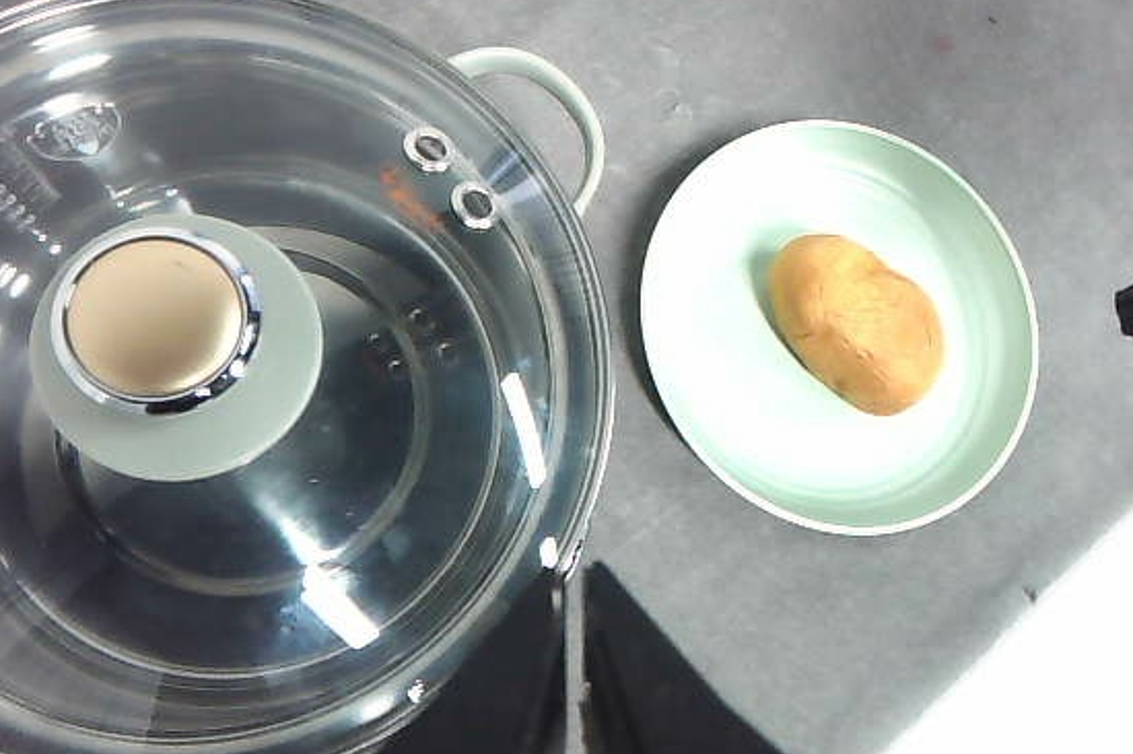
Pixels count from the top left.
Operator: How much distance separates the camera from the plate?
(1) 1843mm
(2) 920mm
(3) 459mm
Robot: (3)
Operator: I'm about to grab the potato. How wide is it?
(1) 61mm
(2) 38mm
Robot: (1)
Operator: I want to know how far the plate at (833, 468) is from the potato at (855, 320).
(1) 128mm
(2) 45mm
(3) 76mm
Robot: (3)
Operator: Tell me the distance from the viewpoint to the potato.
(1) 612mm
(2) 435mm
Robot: (2)
